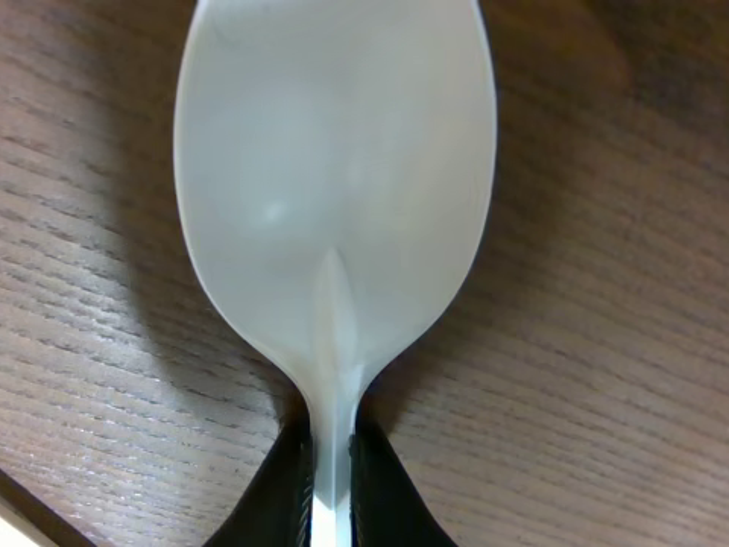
the camera and the white plastic spoon at column 337, row 181 more than 3.8cm apart?
a) No b) Yes
b) Yes
the camera and point column 47, row 324 more than 3.3cm apart?
a) No b) Yes
b) Yes
the camera and point column 684, row 277 more than 5cm apart?
a) Yes b) No
a) Yes
the camera and point column 722, row 186 more than 4cm apart?
a) No b) Yes
b) Yes
the camera and point column 350, row 234 more than 9.7cm apart?
a) No b) Yes
a) No
the camera and point column 87, row 271 more than 14cm apart?
a) No b) Yes
a) No
Which is nearer to the camera, would you say: point column 175, row 225 or point column 222, row 490?
a) point column 222, row 490 b) point column 175, row 225
b) point column 175, row 225
Between point column 87, row 271 and the white plastic spoon at column 337, row 181, how far is it?
a) 2.0cm b) 4.1cm c) 2.9cm
b) 4.1cm
